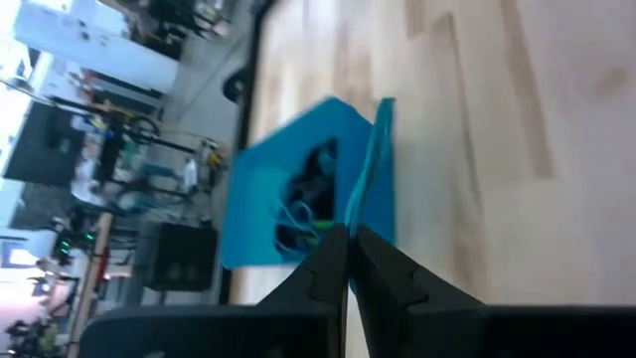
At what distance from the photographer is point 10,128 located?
3710 millimetres

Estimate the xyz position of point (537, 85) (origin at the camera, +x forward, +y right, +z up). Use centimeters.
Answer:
(19.2, 13.0, 5.8)

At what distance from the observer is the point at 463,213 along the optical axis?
0.210 meters

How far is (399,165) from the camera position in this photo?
26.3 cm

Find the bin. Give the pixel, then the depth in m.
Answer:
(289, 189), 0.329 m

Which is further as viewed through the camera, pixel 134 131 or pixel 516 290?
pixel 134 131

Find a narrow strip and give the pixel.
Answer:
(378, 130)

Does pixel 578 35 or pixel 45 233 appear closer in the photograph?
pixel 578 35

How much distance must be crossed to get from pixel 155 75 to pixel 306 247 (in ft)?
17.736

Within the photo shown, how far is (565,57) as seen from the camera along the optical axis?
0.600 feet

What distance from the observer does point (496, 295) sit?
0.599 feet

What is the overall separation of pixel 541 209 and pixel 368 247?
0.460 feet

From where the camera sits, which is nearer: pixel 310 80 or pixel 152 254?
pixel 310 80

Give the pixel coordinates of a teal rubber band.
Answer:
(373,160)

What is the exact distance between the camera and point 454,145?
0.744ft

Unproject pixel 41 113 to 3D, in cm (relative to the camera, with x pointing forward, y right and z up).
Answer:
(256.8, -225.7, 54.9)

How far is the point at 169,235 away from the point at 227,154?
2.916 feet

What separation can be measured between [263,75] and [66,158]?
2.898 metres

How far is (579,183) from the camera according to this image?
0.164m

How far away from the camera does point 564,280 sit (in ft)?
0.523
